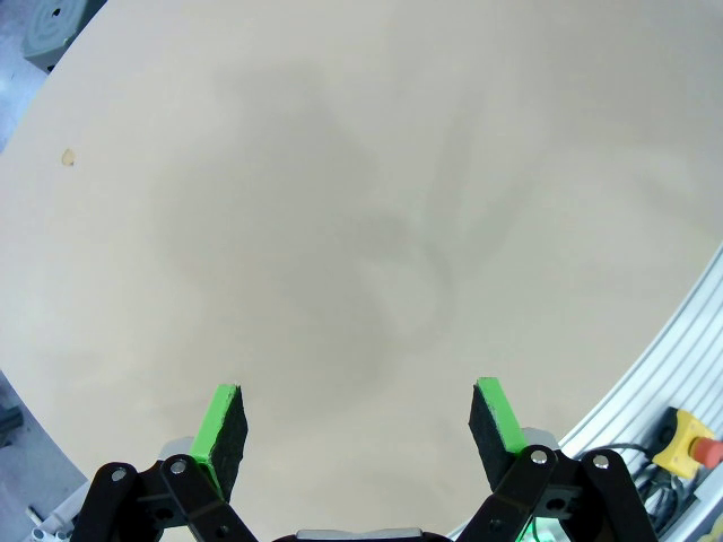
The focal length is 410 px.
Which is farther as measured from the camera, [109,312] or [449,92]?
[109,312]

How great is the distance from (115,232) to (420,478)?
1.093ft

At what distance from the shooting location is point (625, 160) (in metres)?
0.281

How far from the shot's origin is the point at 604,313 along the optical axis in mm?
293

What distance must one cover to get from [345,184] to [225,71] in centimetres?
13.9

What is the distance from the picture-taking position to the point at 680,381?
428mm

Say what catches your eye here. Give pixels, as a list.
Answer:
- red button (708,453)

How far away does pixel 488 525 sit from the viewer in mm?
72

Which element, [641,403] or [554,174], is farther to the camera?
[641,403]

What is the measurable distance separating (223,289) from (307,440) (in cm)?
14.0

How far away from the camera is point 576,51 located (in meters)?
0.274

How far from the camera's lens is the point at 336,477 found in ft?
1.043

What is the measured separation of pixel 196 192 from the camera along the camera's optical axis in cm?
30.1

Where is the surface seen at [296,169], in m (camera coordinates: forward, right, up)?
(0.295, -0.047, 0.080)

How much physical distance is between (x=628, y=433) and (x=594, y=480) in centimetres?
49.2

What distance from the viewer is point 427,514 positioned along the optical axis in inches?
12.49

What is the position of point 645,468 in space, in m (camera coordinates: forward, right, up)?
(0.434, 0.403, -0.270)
